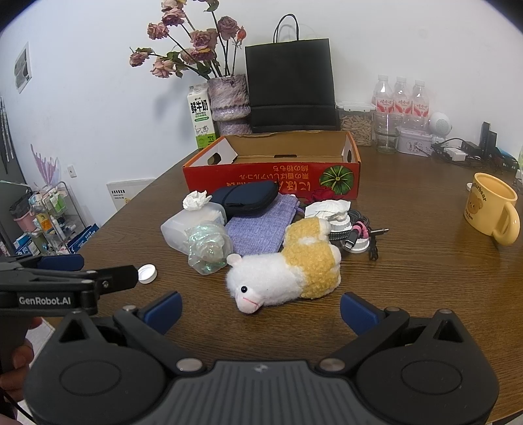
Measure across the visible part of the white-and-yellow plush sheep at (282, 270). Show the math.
Physical span ≈ 11.9 cm
Edge pixels: (230, 294), (335, 247)
Apparent span = √((335 - 230)² + (294 - 247)²) = 115 px
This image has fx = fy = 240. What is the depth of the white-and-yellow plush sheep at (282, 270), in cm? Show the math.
Depth = focal length × physical span / apparent span = 240 × 11.9 / 115 = 24.8 cm
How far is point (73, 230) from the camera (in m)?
1.50
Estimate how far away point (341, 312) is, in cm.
12.9
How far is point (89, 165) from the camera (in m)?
1.18
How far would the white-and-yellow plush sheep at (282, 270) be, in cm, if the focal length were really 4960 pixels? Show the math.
Depth = focal length × physical span / apparent span = 4960 × 11.9 / 115 = 513.3 cm
